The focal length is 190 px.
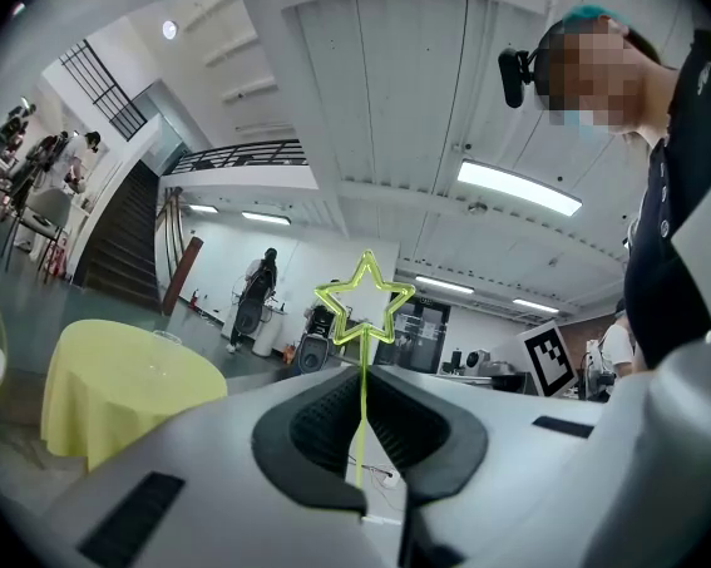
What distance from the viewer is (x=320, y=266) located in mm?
3291

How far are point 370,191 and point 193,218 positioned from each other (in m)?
5.330

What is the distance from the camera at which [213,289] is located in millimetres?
3513

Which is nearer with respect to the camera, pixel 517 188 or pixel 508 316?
pixel 517 188

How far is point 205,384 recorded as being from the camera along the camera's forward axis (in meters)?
0.522

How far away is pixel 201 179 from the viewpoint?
2901 mm

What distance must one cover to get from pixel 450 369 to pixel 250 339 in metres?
4.335

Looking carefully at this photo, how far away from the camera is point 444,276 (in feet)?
12.259

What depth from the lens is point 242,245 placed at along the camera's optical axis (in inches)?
146.95

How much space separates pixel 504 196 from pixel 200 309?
546.7cm

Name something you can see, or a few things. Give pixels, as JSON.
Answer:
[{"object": "star stick", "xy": [364, 393]}]

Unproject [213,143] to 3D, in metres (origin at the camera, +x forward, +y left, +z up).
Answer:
(4.741, 4.994, 4.819)

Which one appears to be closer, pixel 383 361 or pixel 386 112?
pixel 386 112

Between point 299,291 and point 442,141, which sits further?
point 299,291

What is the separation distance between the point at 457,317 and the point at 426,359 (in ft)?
4.763

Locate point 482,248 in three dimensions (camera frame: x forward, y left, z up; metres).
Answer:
(2.638, -2.018, 0.549)

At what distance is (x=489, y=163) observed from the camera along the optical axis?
52.84 inches

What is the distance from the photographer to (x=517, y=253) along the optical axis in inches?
94.11
